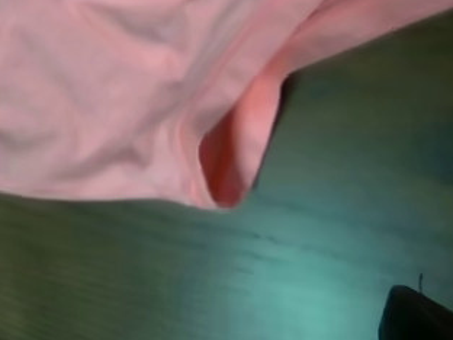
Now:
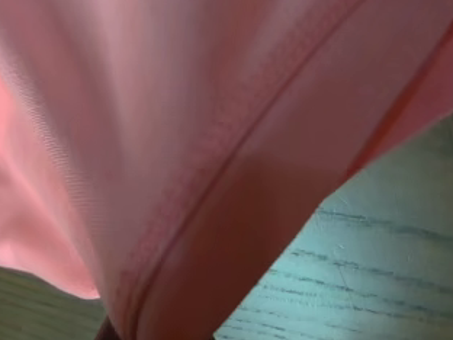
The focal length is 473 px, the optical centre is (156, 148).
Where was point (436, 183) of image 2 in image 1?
[403, 190]
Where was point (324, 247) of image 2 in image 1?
[325, 242]
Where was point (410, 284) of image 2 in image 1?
[390, 269]
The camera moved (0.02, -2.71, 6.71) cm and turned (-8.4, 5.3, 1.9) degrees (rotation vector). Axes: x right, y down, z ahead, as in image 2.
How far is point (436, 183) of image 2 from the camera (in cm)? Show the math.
Same point in image 1: (403, 190)
Lens distortion: small
Corrected for the turn = (403, 190) rotated by (8.4, -5.3, -1.9) degrees = (350, 113)
Disparity in x = 350 - 436 = -86 px
Pixels from centre = 350 - 156 = 194 px
Depth = (focal length · move right - pixels from centre · move ahead) / disparity = (473 · 0.02 - 194 · 6.71) / (-86) = (9.46 - 1301.74) / (-86) = -1292.28 / (-86) = 15.0 cm
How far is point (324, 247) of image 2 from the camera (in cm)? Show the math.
Same point in image 1: (325, 242)
Lens distortion: small
Corrected for the turn = (325, 242) rotated by (8.4, -5.3, -1.9) degrees = (276, 165)
Disparity in y = 165 - 247 = -82 px
Pixels from centre = 165 - 148 = 17 px
Depth = (focal length · move down - pixels from centre · move ahead) / disparity = (473 · (-2.71) - 17 · 6.71) / (-82) = (-1281.83 - 114.07) / (-82) = -1395.9 / (-82) = 17.0 cm
